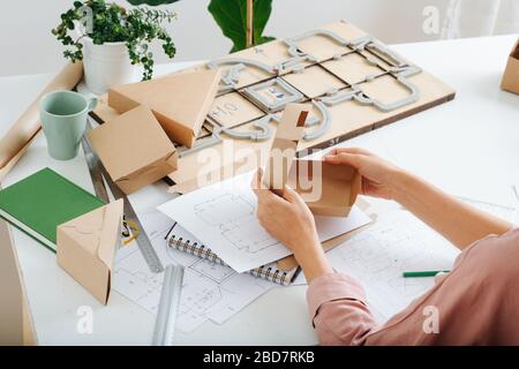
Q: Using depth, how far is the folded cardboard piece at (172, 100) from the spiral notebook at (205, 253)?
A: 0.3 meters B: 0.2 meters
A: A
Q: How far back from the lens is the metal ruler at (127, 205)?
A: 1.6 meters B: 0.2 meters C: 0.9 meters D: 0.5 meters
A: A
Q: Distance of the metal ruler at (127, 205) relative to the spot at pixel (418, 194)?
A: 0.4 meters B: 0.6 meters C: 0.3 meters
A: A
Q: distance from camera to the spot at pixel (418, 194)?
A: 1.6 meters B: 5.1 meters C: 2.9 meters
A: A
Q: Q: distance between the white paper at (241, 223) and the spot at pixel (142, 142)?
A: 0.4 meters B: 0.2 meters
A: B
